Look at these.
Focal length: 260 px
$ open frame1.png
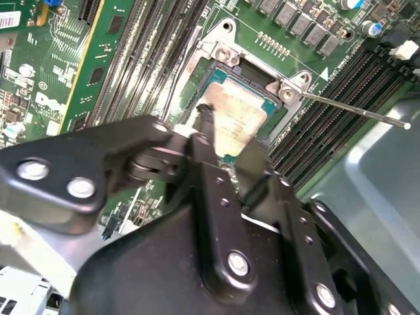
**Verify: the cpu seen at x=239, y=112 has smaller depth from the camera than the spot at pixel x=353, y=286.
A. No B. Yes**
A

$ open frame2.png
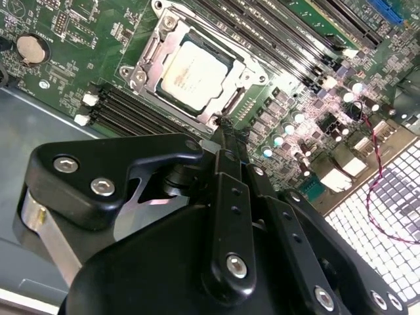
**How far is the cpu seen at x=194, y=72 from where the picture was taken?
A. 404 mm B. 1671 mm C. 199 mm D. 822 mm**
C

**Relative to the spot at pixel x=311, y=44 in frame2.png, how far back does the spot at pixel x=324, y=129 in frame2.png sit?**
30 mm.

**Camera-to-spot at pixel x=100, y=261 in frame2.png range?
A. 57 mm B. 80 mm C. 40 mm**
A

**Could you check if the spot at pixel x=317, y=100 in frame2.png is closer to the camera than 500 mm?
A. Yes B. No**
A

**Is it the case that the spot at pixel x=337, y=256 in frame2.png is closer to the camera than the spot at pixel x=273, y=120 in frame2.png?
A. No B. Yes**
B

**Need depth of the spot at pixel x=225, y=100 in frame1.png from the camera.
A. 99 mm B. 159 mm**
B

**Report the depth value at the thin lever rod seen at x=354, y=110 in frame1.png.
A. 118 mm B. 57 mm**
A

